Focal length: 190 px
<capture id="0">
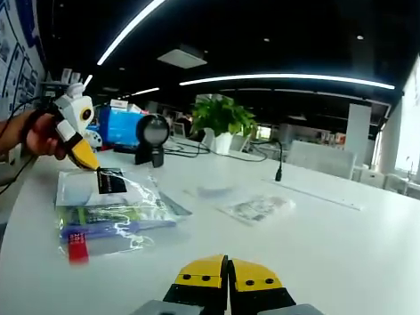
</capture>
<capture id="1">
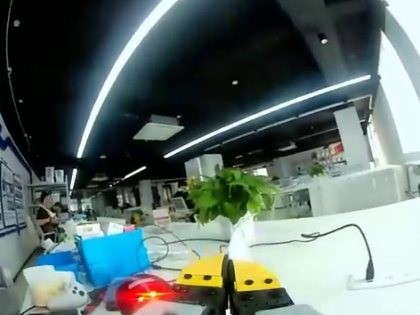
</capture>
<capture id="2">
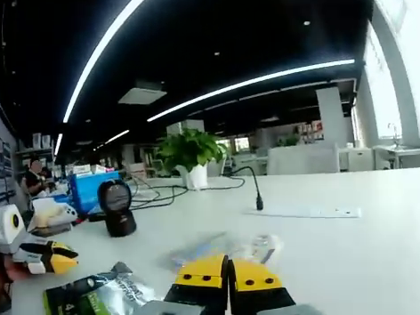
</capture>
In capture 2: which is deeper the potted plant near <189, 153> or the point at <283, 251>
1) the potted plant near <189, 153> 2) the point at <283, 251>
1)
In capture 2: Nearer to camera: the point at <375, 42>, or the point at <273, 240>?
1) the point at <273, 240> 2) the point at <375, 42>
1)
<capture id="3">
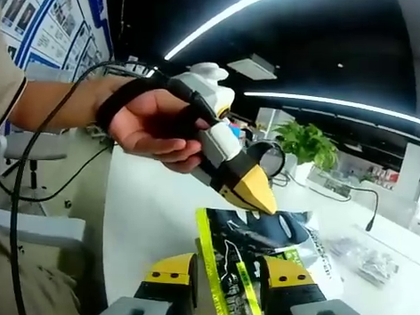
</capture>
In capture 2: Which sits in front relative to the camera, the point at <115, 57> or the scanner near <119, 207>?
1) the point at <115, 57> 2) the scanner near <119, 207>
2)
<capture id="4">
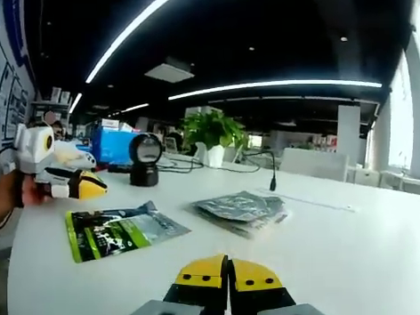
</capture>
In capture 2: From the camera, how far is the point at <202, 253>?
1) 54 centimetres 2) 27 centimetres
2)
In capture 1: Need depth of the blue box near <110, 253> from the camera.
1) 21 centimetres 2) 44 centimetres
2)
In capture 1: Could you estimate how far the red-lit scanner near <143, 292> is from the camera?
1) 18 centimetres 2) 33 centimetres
1)
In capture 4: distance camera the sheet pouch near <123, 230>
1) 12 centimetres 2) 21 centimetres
2)
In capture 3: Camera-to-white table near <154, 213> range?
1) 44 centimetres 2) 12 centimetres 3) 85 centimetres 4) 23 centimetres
4)
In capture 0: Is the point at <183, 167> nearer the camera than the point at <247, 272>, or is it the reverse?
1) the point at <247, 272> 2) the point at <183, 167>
1)
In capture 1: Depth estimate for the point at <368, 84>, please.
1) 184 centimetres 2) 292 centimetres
2)
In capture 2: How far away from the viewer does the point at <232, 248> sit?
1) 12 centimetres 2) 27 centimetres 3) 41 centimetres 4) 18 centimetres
2)
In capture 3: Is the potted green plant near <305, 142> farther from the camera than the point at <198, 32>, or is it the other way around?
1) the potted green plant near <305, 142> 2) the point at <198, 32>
2)
